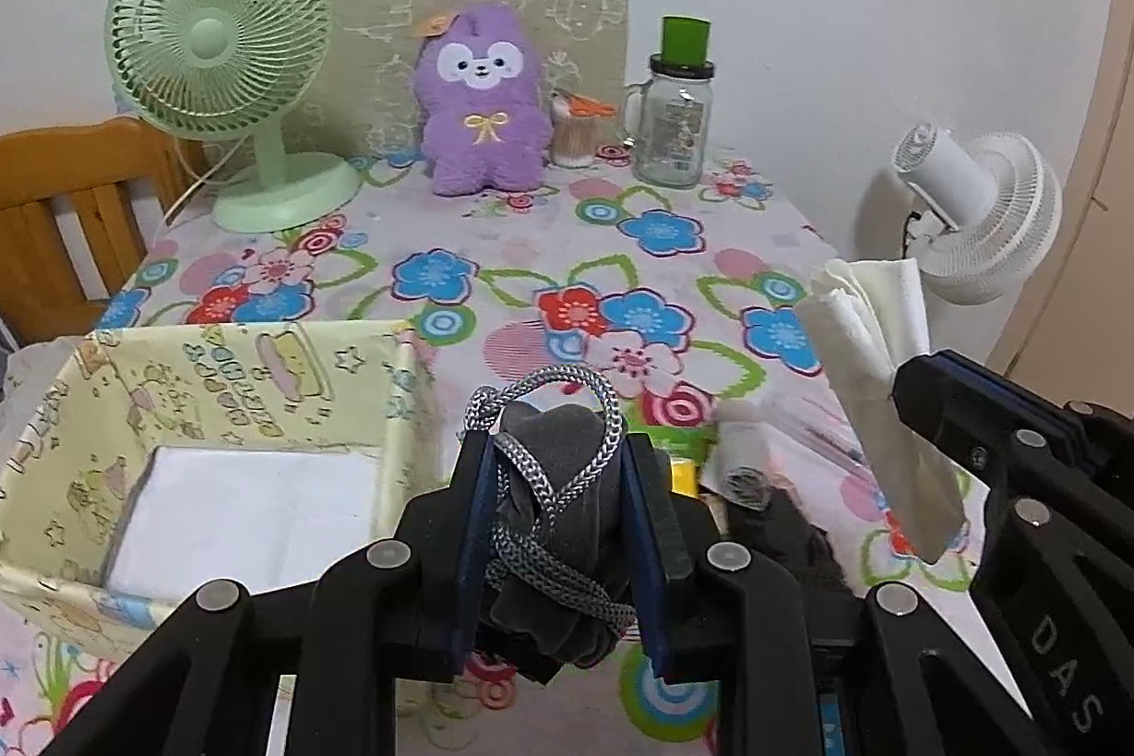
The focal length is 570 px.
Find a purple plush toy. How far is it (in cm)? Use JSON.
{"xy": [476, 82], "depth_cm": 55.4}
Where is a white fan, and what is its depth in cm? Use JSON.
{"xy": [994, 195], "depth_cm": 62.8}
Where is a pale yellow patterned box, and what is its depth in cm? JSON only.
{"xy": [266, 387], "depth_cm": 26.3}
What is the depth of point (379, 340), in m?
0.26
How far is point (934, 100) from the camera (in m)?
0.75
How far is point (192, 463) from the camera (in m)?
0.28
